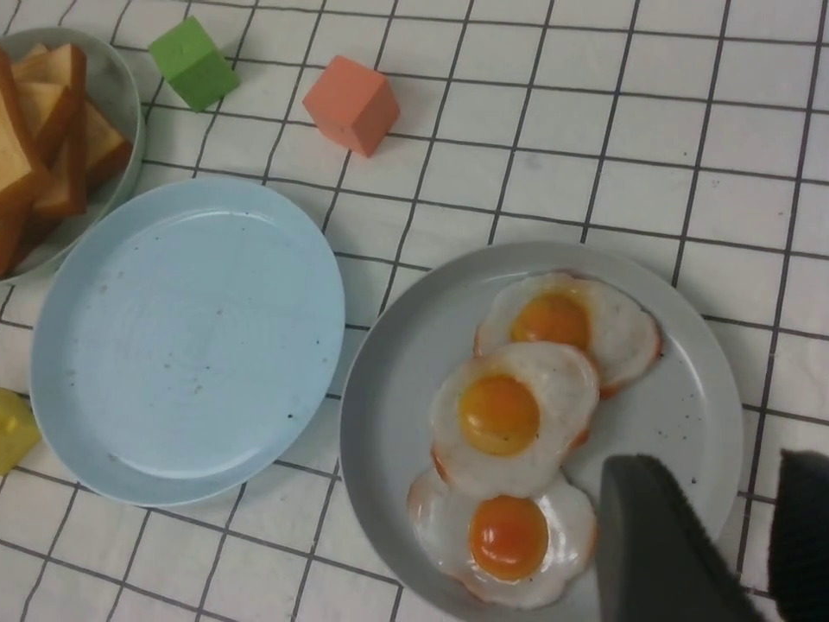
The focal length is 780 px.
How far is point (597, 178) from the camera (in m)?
0.423
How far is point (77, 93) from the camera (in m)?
0.485
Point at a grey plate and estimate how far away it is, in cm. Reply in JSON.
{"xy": [669, 417], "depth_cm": 36.9}
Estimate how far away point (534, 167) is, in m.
0.434
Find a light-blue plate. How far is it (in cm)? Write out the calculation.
Location: (190, 329)
Edges: (53, 448), (320, 234)
Size in the image = √((320 - 53)² + (448 - 234)²) = 342 px
Physical size ≈ 18.6 cm
Depth = focal length × physical size / size in the image = 780 × 18.6 / 342 = 42.4 cm
